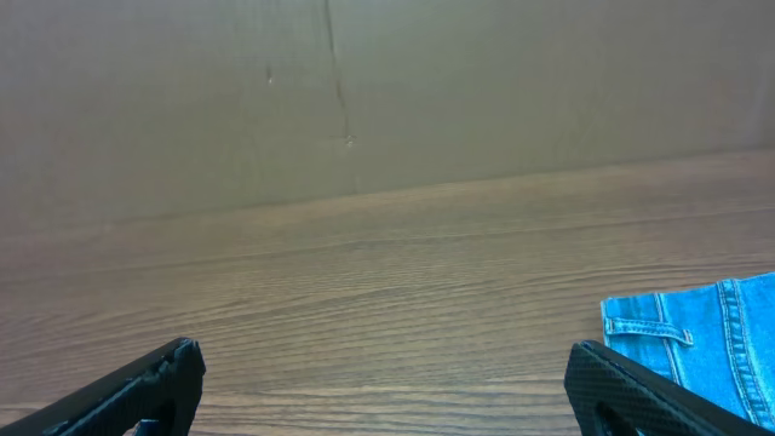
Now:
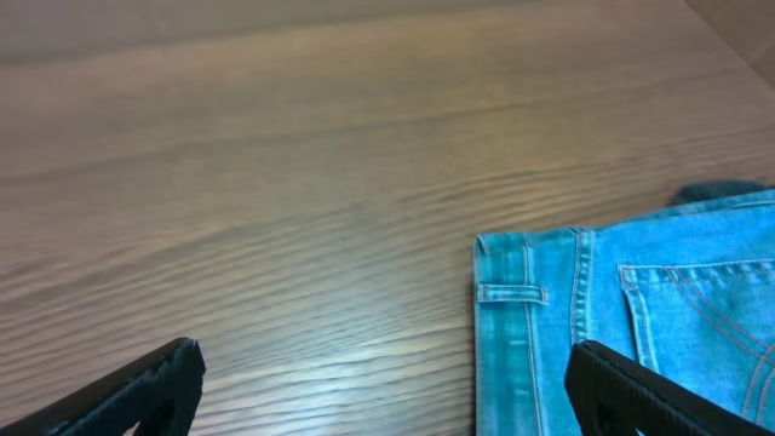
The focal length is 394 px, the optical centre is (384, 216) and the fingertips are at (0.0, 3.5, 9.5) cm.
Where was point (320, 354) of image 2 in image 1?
[444, 382]
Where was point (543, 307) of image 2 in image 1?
[688, 347]
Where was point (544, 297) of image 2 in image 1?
[688, 337]
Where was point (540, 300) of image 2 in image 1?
[683, 339]
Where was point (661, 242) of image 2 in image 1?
out of view
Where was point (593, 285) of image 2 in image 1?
[754, 330]
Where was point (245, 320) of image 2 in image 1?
[382, 349]
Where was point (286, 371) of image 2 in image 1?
[412, 391]
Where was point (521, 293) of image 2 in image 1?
[656, 328]
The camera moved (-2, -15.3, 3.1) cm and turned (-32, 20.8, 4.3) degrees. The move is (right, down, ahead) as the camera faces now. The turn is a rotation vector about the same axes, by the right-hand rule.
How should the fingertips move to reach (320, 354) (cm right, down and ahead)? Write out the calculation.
Match in image 1: (444, 382)
Lens distortion: small
With the camera's turn undone = (444, 382) rotated by (32, -20.8, -4.3) degrees = (300, 152)
Shift in y = 152 - 354 = -202 px
Pixels from centre = 152 - 216 = -64 px
Depth = (focal length × move down - pixels from centre × move ahead) / shift = (394 × (-15.3) - (-64) × 3.1) / (-202) = (-6028.2 - (-198.4)) / (-202) = -5829.8 / (-202) = 28.9 cm
Right of the camera = (x - centre x) × depth / focal length = (320 - 384) × 28.9 / 394 = -4.7 cm
Down from the camera = (y - centre y) × depth / focal length = (354 - 216) × 28.9 / 394 = 10.1 cm
Offset = (right, down, depth) - fingertips = (-4.7, 10.1, 28.9) - (0.0, 3.5, 9.5) = (-4.7, 6.6, 19.4) cm
Would the fingertips close on that exact spot? no
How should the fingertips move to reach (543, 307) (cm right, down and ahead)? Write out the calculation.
Match in image 1: (688, 347)
Lens distortion: small
With the camera's turn undone = (688, 347) rotated by (32, -20.8, -4.3) degrees = (500, 101)
Shift in y = 101 - 307 = -206 px
Pixels from centre = 101 - 216 = -115 px
Depth = (focal length × move down - pixels from centre × move ahead) / shift = (394 × (-15.3) - (-115) × 3.1) / (-206) = (-6028.2 - (-356.5)) / (-206) = -5671.7 / (-206) = 27.5 cm
Right of the camera = (x - centre x) × depth / focal length = (543 - 384) × 27.5 / 394 = 11.1 cm
Down from the camera = (y - centre y) × depth / focal length = (307 - 216) × 27.5 / 394 = 6.4 cm
Offset = (right, down, depth) - fingertips = (11.1, 6.4, 27.5) - (0.0, 3.5, 9.5) = (11.1, 2.9, 18.0) cm
Would the fingertips close on that exact spot? no
